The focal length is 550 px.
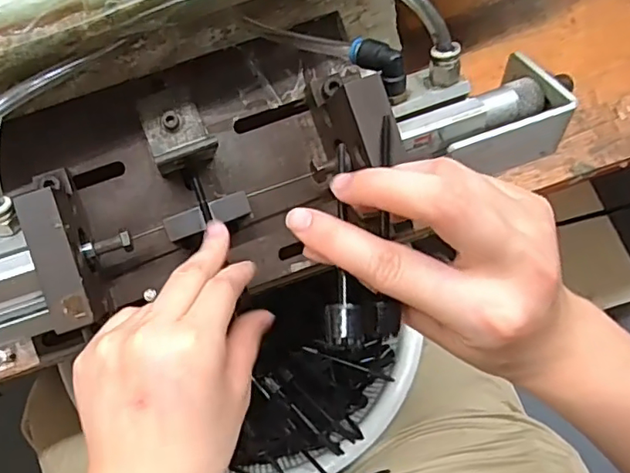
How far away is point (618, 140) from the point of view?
42.6 centimetres

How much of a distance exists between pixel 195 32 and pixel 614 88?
0.30 metres

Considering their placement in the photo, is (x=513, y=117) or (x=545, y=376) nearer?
(x=545, y=376)

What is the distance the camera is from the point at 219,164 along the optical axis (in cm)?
33.7

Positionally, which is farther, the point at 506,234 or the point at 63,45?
the point at 63,45

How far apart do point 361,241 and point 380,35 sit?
0.22 m

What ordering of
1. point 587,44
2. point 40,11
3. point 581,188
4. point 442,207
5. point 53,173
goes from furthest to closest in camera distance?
point 581,188, point 587,44, point 53,173, point 40,11, point 442,207

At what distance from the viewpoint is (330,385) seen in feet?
1.70

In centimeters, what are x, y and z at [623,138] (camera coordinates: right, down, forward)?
(21.2, -6.9, 42.6)

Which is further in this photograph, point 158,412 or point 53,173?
point 53,173

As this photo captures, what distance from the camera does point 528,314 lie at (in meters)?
0.21

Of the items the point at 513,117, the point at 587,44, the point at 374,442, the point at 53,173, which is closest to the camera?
the point at 53,173

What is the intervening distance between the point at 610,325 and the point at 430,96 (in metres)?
0.14

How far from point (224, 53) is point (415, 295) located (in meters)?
0.21

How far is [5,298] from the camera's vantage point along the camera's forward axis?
0.26 meters

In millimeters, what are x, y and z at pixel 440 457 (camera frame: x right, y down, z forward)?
(102, 186, 486)

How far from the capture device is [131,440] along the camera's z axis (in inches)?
8.35

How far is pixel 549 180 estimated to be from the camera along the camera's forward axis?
1.351 ft

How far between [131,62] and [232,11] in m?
0.07

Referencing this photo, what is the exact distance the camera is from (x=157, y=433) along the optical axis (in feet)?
0.69

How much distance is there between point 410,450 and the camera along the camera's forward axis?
1.616ft

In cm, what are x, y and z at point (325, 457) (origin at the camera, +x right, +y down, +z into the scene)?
(0.7, 20.0, 50.6)

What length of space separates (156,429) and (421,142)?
196 millimetres
